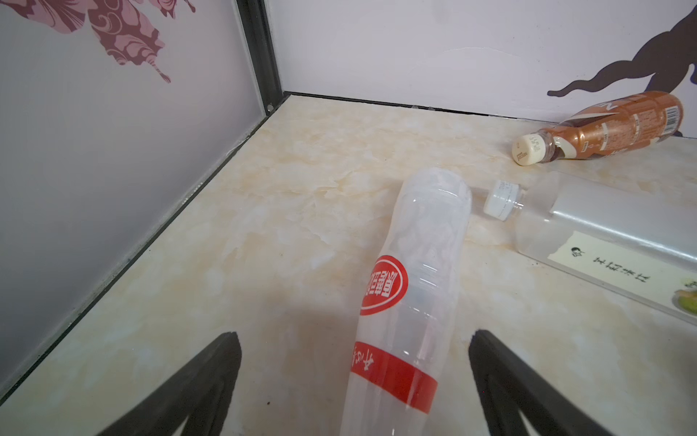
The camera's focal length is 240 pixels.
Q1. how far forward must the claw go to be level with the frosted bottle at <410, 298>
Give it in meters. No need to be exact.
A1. ~0.04 meters

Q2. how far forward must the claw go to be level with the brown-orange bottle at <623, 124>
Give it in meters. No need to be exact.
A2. ~0.20 meters

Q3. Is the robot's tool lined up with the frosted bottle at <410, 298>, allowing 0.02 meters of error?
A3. no

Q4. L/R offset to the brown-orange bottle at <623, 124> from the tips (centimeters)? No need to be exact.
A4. right 29 centimeters

